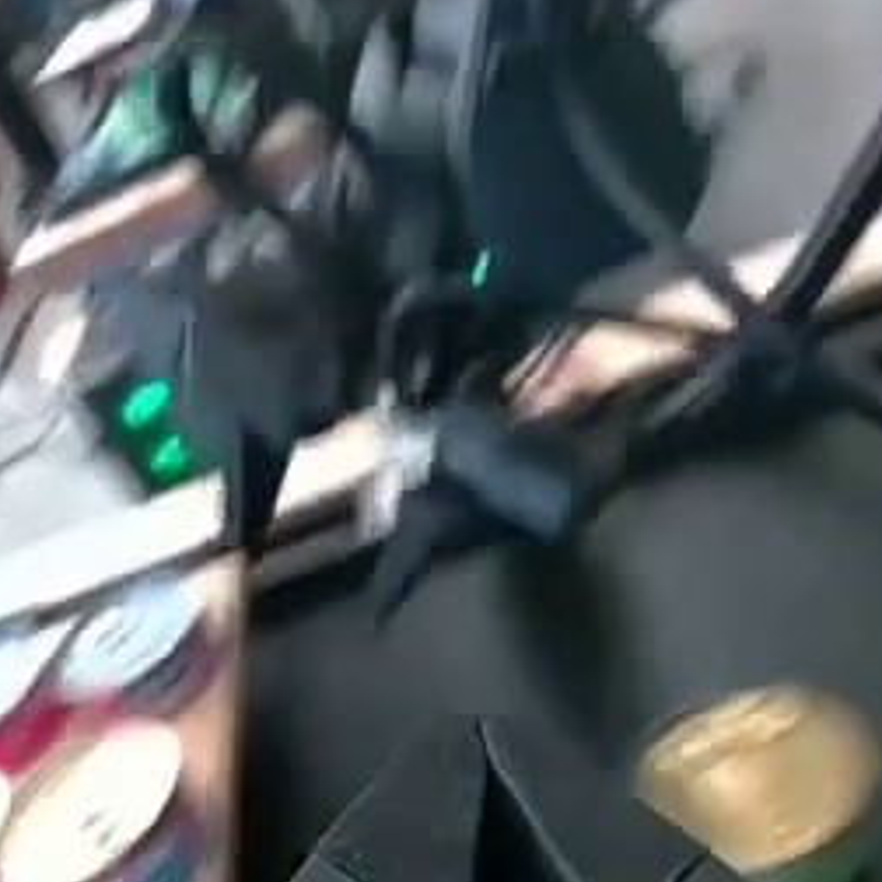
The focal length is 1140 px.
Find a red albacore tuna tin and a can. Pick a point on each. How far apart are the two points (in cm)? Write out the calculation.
Red albacore tuna tin: pixel (138, 663), depth ≈ 56.3 cm
Can: pixel (99, 852), depth ≈ 45.5 cm
Difference across the image ≈ 6.8 cm
Depth difference = 56.3 − 45.5 = 10.8 cm
Straight-line distance = √(difference across the image² + depth difference²) = √(6.8² + 10.8²) = 12.8 cm
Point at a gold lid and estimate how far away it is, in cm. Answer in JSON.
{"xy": [761, 771], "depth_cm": 41.9}
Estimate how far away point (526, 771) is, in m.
0.090
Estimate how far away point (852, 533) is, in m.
0.543
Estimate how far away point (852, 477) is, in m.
0.572
